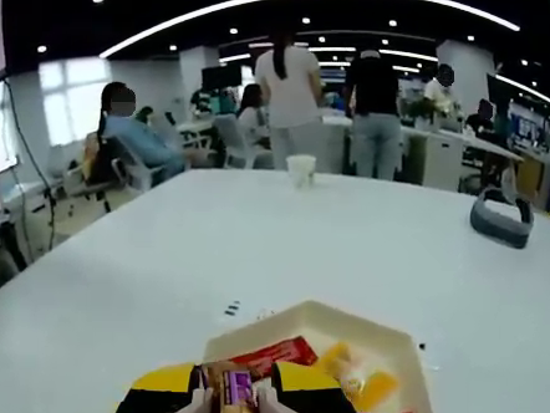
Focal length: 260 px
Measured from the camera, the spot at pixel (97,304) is 0.30 metres away.
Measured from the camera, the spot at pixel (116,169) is 1.95 metres away.
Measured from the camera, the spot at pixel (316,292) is 0.32 metres away.
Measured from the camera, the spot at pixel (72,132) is 3.59 metres away.
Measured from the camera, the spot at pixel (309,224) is 0.50 metres away.
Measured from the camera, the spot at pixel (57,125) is 3.29 metres away.
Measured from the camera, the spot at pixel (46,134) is 3.12 metres away.
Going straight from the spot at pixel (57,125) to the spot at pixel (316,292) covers 5.06 metres.
